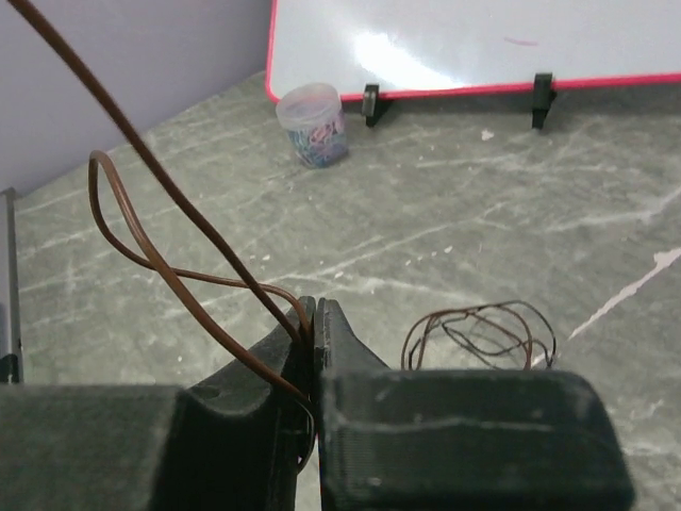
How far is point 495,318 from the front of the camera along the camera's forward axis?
294mm

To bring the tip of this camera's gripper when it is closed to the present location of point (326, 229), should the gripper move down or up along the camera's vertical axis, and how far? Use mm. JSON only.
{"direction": "up", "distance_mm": 40}

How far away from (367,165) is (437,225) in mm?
102

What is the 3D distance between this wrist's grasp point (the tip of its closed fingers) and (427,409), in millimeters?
118

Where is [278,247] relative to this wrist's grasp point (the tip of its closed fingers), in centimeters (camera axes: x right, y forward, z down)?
(-4.4, 23.3, -2.5)

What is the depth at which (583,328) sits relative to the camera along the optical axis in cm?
27.6

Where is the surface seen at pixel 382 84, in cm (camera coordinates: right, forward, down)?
(4.1, 44.5, -16.5)

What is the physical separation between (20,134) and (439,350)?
533mm

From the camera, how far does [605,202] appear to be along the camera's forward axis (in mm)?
332

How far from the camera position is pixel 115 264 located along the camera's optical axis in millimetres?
420

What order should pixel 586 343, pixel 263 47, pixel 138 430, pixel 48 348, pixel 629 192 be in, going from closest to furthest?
pixel 138 430 → pixel 586 343 → pixel 629 192 → pixel 48 348 → pixel 263 47

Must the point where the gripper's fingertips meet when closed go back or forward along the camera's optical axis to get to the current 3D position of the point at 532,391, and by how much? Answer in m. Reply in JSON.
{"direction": "back", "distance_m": 0.116}

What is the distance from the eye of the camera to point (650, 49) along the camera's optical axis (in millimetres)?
345

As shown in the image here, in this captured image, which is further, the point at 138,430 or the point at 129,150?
the point at 129,150

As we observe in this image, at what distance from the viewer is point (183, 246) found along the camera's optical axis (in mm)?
413

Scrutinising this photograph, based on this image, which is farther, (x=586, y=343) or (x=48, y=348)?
(x=48, y=348)

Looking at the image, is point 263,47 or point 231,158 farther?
point 263,47

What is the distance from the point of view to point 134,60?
539 millimetres

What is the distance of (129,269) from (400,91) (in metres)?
0.30

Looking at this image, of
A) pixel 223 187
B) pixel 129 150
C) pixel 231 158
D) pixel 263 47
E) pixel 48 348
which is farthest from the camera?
pixel 263 47

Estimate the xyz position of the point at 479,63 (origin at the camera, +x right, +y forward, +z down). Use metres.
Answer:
(0.122, 0.403, -0.168)

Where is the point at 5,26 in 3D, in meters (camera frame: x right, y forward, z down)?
(-0.343, 0.463, -0.235)

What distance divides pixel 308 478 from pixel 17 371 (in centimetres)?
37.0

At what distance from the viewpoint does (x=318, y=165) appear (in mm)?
436

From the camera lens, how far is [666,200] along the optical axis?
321 millimetres

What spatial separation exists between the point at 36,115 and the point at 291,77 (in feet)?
0.98

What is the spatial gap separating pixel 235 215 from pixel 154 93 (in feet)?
0.85
